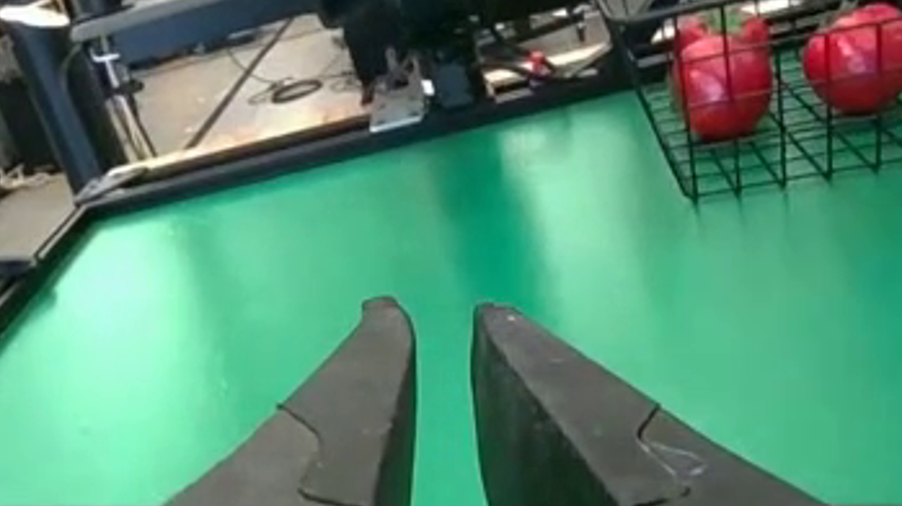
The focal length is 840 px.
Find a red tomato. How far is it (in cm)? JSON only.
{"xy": [724, 89], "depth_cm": 58.1}
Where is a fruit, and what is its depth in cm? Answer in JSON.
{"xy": [861, 55], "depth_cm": 54.3}
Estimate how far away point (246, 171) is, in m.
0.830
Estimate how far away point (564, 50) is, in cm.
85.6
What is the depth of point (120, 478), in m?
0.420
